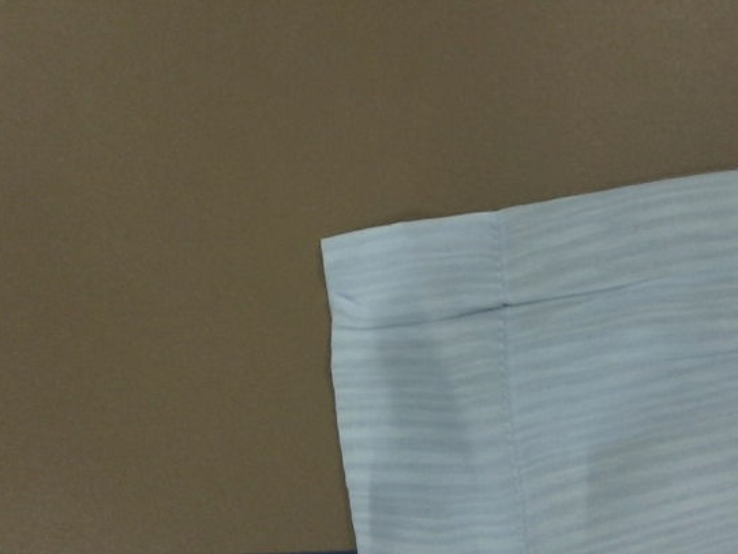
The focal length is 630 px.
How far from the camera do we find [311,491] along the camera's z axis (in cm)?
18.2

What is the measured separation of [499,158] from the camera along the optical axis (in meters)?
0.181

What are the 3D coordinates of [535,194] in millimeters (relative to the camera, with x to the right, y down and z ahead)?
(48, -24, 182)

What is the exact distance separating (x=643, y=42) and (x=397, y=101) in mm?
74

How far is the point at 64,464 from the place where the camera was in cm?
18.2

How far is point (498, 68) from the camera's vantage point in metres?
0.181

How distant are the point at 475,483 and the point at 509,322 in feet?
0.154

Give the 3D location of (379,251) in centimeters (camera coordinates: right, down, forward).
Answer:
(0.3, -0.7, 18.1)

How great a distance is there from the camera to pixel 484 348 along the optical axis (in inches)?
7.14

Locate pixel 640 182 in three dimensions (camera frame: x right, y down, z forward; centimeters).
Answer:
(7.9, -2.8, 18.1)

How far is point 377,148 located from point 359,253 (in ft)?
0.100

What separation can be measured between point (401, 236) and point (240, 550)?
0.329 ft

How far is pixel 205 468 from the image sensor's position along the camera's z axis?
7.17 inches

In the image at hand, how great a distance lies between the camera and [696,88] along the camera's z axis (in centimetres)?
18.1

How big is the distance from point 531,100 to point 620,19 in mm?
35

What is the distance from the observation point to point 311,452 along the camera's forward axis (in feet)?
0.598

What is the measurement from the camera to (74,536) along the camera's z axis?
0.182m

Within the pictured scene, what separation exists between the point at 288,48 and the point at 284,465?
0.119 m
